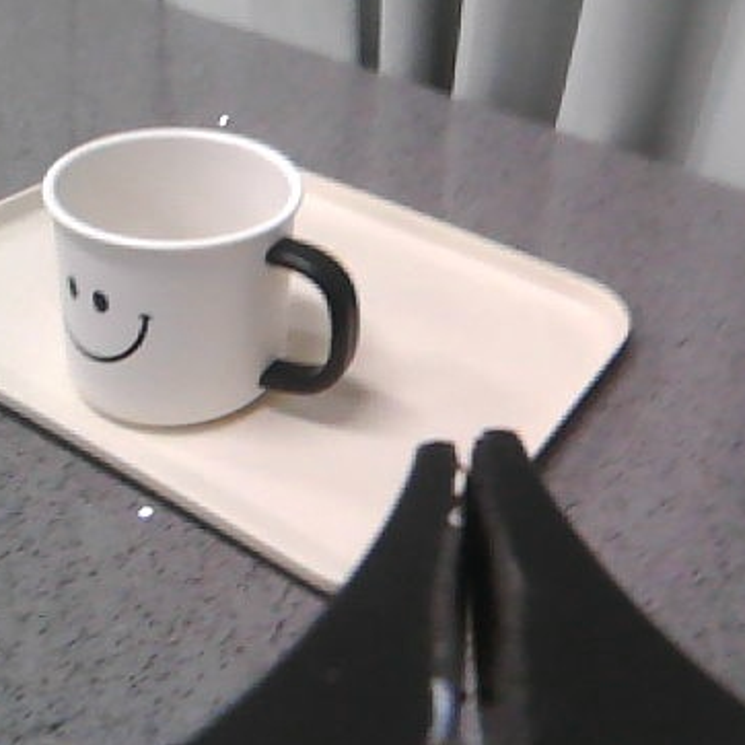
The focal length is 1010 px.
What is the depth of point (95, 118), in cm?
63.6
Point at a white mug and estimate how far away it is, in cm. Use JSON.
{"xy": [171, 219], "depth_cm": 43.4}
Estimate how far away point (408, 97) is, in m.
0.721
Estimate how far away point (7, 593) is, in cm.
32.9
